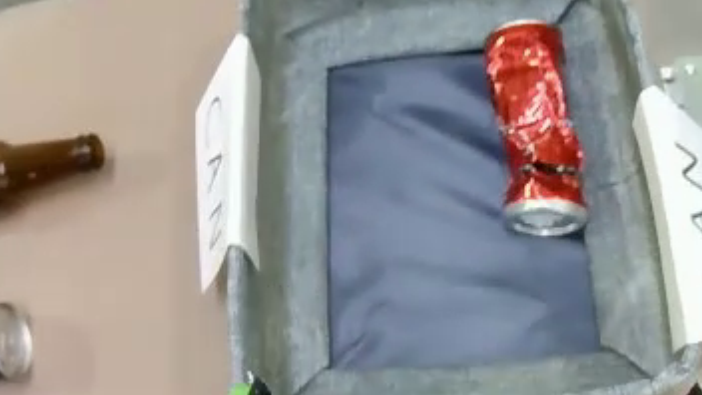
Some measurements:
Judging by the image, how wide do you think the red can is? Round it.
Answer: I'd estimate 4 cm.
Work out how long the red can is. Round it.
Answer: Looks like 13 cm.
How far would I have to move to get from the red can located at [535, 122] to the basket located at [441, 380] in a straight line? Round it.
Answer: Best guess: 16 cm.
